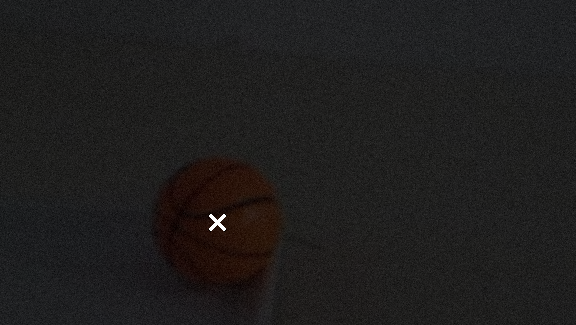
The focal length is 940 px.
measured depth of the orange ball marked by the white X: 16.3 inches
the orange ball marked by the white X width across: 2.3 inches
